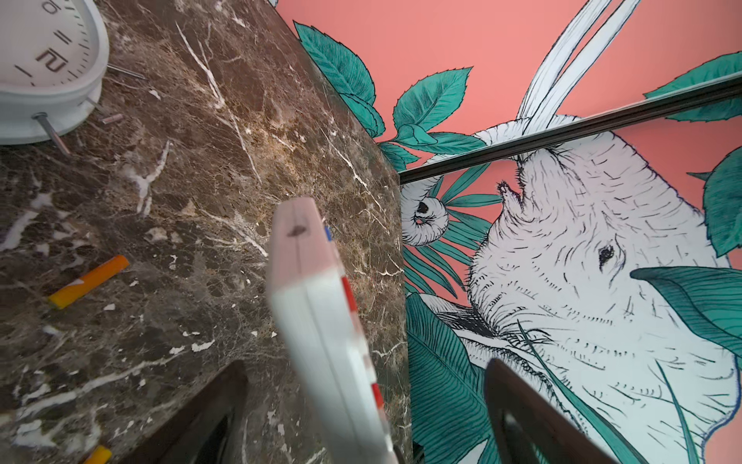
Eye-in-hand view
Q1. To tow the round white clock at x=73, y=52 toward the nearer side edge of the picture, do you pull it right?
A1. no

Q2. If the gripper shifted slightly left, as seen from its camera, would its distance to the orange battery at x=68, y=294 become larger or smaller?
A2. smaller

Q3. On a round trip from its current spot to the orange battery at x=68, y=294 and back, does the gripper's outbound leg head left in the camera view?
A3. yes

